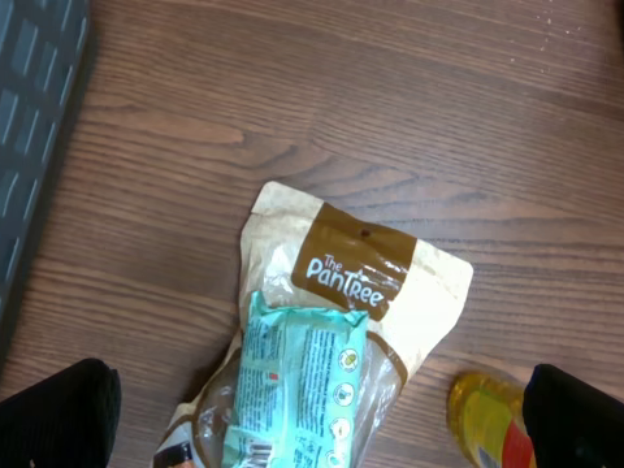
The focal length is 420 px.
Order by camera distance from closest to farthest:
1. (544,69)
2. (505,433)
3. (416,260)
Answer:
(505,433)
(416,260)
(544,69)

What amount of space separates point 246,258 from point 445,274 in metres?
0.132

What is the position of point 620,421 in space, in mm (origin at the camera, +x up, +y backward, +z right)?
(-31, -67, 50)

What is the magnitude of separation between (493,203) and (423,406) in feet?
0.519

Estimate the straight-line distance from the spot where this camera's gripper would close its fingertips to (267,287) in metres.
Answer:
0.177

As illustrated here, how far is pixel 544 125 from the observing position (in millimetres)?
321

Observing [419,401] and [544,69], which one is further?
[544,69]

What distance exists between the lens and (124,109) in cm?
30.4

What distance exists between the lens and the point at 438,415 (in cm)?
30.3

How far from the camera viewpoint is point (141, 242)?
0.299 m

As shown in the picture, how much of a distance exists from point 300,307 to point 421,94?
18.5 cm

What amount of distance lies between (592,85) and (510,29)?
78 millimetres

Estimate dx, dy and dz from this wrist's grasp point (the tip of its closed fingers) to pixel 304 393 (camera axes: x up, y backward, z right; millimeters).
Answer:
(-56, -144, -4)

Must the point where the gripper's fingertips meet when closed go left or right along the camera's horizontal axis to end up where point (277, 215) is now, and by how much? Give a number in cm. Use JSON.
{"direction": "left", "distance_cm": 2.3}

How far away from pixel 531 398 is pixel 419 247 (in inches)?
7.56

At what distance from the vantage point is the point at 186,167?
0.304 m

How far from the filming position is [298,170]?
308mm

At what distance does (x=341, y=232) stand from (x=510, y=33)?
8.29 inches

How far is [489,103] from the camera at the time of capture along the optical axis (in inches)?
12.59

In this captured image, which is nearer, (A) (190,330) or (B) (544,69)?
(A) (190,330)

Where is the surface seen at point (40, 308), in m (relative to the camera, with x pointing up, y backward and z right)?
(-0.052, -0.292, -0.188)

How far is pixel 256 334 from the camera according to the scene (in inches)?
9.75

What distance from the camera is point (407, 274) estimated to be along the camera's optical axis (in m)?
0.272

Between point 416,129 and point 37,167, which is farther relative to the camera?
point 416,129

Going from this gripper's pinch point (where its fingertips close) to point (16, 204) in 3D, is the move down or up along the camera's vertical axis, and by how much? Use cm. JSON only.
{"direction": "up", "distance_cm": 5.0}

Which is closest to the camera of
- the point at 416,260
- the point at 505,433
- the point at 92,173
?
the point at 505,433

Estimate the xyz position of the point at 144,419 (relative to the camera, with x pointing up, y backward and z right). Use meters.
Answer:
(-0.129, -0.292, -0.116)
